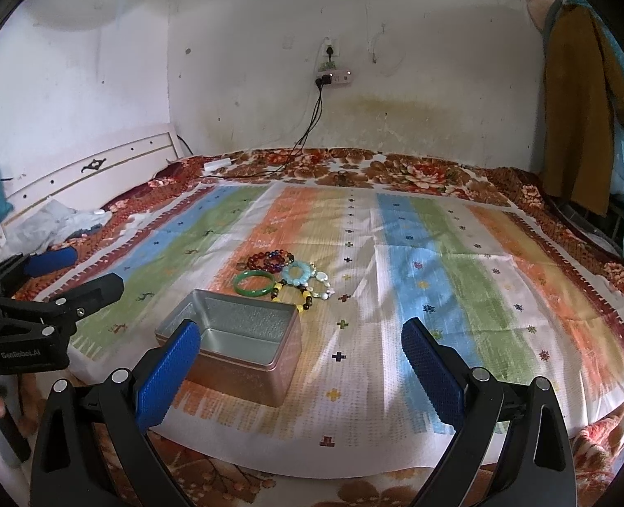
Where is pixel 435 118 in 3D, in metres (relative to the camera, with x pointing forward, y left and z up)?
(0.968, -0.585, 0.636)

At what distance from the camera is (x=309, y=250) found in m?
0.516

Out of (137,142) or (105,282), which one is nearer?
(105,282)

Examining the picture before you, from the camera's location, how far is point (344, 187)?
0.909 m

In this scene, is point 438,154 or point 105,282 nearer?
point 105,282

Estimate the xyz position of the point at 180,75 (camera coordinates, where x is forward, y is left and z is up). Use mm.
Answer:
(1066, 761, 1049)

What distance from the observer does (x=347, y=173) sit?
1.009 meters

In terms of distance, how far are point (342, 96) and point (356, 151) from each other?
281mm

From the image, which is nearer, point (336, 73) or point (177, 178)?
point (336, 73)

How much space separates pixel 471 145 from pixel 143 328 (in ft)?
4.568

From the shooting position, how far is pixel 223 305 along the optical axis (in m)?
0.294

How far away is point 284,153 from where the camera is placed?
46.54 inches

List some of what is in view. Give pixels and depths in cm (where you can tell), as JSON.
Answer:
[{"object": "floral bedspread", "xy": [388, 170], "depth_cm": 101.0}, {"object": "light blue bracelet", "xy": [300, 271]}, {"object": "white headboard", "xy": [99, 177], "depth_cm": 78.6}, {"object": "green bangle", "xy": [254, 282]}, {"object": "yellow-and-brown beaded string", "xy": [300, 299]}, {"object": "dark red bead bracelet", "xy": [271, 259]}]

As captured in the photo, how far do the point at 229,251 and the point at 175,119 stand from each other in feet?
4.118

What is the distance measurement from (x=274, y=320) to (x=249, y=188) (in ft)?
2.351

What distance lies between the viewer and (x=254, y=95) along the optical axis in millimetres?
1087

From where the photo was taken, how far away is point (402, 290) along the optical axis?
1.318 feet

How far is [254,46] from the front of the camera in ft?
3.081
